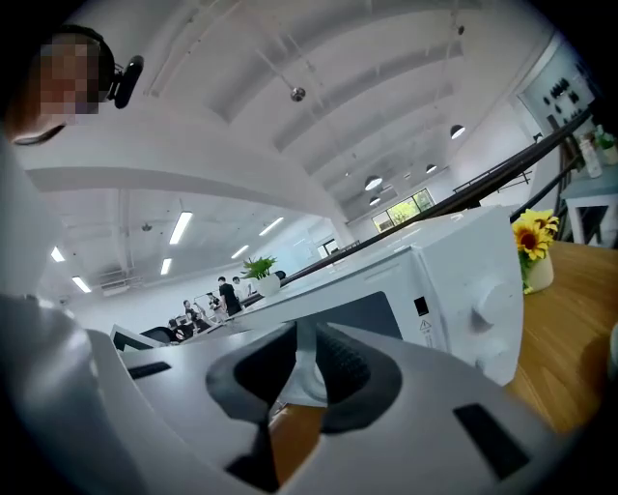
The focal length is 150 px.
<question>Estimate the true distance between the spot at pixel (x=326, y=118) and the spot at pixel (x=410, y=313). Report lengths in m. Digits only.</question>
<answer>3.781</answer>
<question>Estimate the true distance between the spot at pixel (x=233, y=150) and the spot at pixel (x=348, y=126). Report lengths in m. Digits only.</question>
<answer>2.944</answer>
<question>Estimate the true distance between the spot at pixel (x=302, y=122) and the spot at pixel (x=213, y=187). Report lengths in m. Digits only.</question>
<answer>2.520</answer>
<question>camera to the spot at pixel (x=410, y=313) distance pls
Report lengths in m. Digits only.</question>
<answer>0.133</answer>
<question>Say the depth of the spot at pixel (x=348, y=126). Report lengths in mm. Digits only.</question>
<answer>2896</answer>
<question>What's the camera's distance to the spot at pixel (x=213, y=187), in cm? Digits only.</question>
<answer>124.2</answer>
